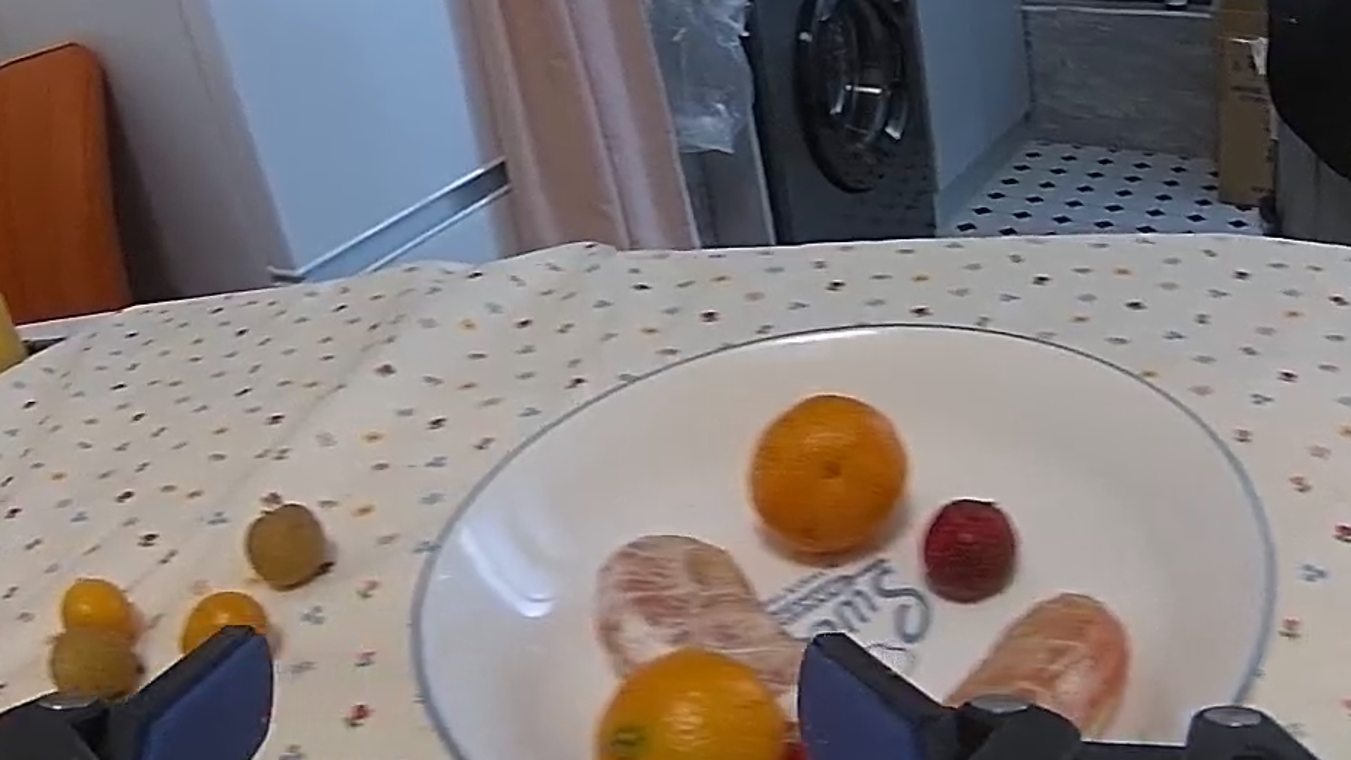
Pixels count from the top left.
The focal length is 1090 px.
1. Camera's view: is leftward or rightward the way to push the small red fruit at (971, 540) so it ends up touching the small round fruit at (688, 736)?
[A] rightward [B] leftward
B
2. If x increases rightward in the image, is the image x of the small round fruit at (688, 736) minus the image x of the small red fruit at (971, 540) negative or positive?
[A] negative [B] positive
A
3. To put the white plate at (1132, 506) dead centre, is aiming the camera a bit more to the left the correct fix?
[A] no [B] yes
A
